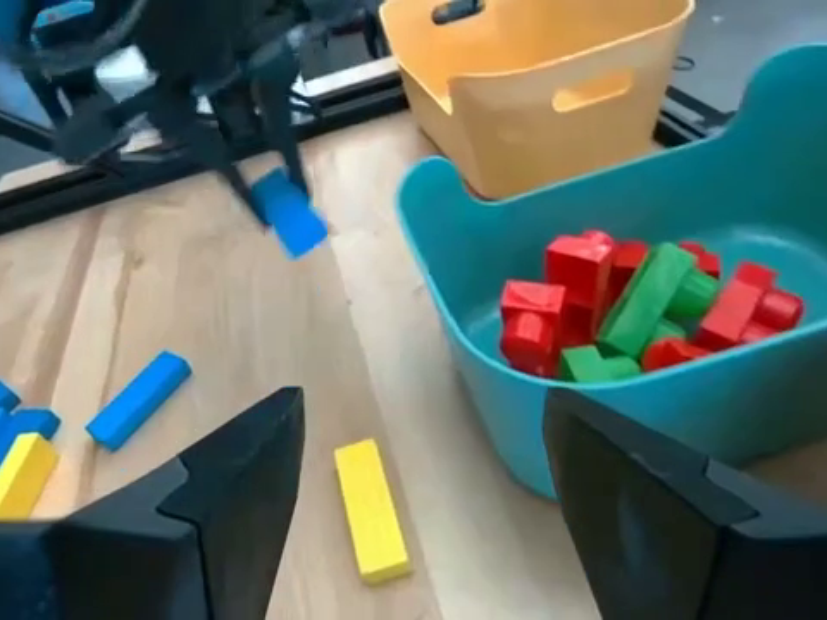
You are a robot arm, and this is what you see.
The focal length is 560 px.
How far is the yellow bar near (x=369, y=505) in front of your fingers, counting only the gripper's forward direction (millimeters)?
approximately 136 mm
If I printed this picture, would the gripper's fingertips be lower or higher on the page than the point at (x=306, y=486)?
higher
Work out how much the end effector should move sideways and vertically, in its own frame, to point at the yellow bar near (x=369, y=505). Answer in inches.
left 0.4 in, down 5.4 in
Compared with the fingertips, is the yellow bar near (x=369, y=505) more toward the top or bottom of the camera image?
bottom
